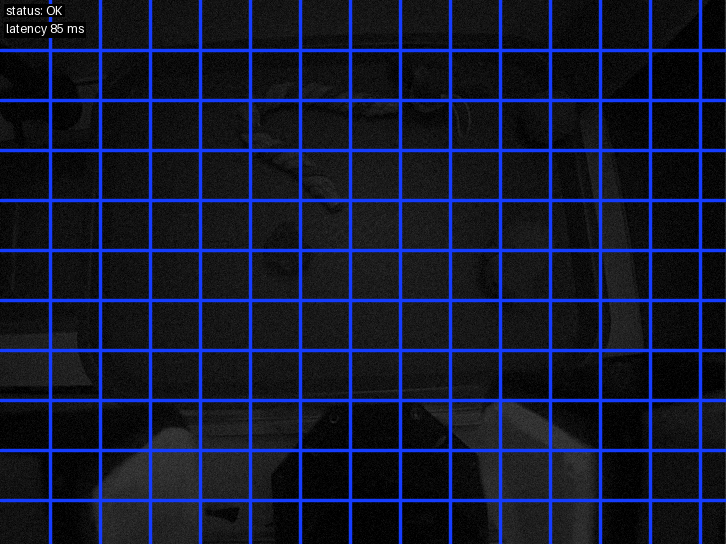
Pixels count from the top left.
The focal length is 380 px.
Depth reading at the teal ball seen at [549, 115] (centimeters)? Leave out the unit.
28.6
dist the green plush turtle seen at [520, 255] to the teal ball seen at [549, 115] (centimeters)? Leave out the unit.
11.8
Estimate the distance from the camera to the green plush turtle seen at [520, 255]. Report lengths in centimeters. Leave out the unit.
27.2
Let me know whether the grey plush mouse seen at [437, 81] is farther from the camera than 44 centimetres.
no
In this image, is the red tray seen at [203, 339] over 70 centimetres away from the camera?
no
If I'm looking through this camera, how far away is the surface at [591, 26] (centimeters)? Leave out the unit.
27.0
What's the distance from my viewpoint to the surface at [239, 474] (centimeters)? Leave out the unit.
27.8
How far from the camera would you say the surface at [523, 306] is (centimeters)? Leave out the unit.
29.4
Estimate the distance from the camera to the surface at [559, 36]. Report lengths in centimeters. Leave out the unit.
30.5
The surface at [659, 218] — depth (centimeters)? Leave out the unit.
27.2
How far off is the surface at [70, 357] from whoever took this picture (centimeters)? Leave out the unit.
28.9
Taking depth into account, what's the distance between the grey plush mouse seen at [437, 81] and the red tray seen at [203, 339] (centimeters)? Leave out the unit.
26.5
